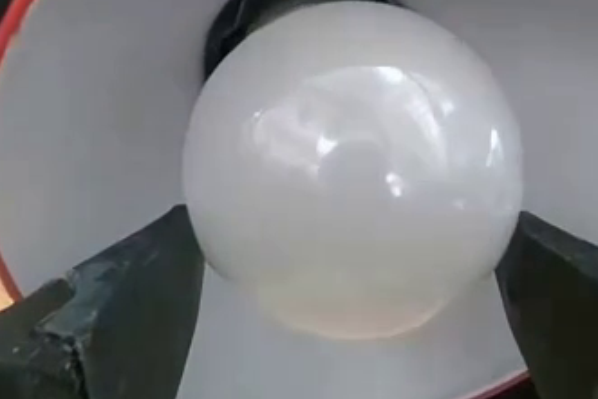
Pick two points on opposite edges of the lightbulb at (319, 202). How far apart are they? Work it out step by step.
Real size ≈ 5.5 cm
Edges: (237, 285), (472, 51)
Size in the image = √((472 − 237)² + (285 − 51)²) = 332 px
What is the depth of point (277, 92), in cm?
9.0
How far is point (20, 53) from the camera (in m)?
0.099
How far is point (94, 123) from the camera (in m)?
0.116
